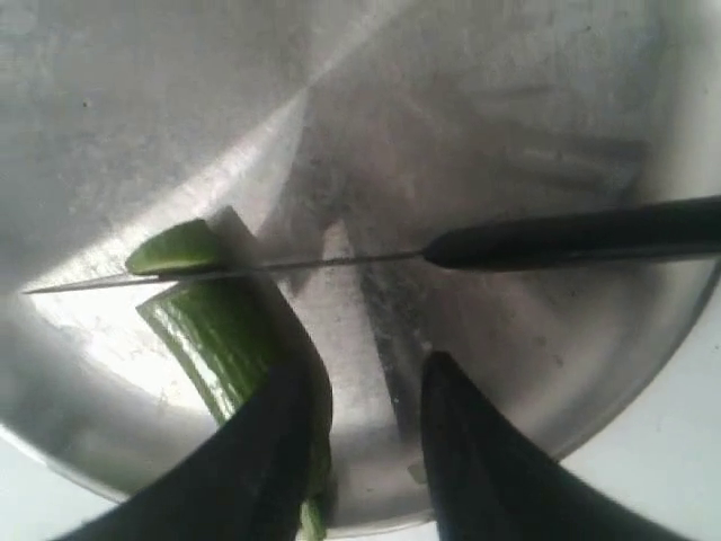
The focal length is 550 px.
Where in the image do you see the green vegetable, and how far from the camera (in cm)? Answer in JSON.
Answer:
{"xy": [215, 339], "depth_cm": 12.3}

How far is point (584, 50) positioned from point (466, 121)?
0.040 m

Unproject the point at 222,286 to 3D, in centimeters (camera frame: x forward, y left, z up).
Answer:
(12.9, 3.2, -1.0)

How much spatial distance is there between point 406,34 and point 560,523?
0.457 ft

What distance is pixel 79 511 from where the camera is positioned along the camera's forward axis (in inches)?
6.75

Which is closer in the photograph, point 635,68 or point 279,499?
point 279,499

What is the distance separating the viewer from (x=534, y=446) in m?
0.081

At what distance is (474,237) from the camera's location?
0.529 ft

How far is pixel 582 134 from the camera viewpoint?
6.58 inches

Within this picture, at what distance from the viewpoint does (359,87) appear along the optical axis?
6.52 inches

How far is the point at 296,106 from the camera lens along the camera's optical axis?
6.51 inches

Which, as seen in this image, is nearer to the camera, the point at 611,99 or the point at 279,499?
the point at 279,499

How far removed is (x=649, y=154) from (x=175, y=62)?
14.3cm

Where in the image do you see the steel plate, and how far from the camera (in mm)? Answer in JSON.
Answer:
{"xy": [496, 125], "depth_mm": 167}

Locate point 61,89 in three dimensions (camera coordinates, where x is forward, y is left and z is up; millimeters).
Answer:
(164, 87, 46)

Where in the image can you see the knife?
(563, 237)

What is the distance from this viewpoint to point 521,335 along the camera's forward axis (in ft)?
0.559

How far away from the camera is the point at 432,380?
103mm

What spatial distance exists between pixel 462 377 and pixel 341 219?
0.077 metres

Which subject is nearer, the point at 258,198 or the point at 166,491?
the point at 166,491
